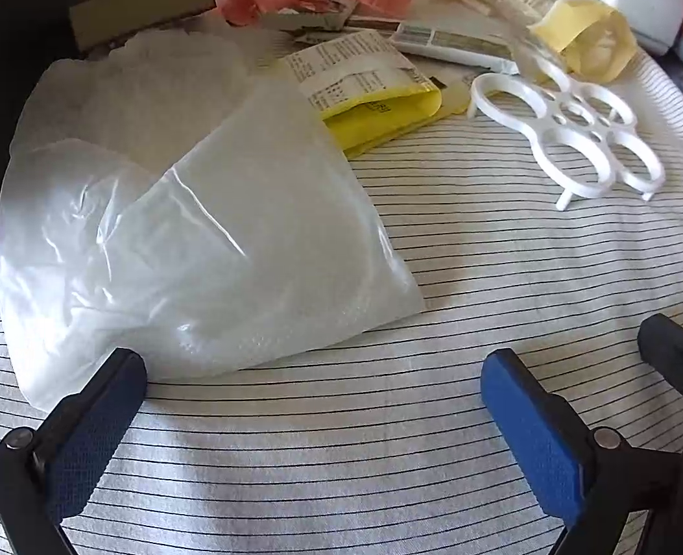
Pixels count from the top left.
Now find how far the spot at 619,233 is from the spot at 534,283. Give it in m.

0.060

In the actual world, the spot at 178,141 is how far from the spot at 264,401? Give it in m.

0.088

Less than 0.2 m from the camera: is that where the spot at 534,283 is?

Yes

Depth estimate for the spot at 455,352, please. Give it in m.

0.117

What is the Euclidean distance between the spot at 55,180 and the spot at 183,450? Give it in m.

0.097

I'd like the distance from the camera to the spot at 55,180. Give it in m.

0.108

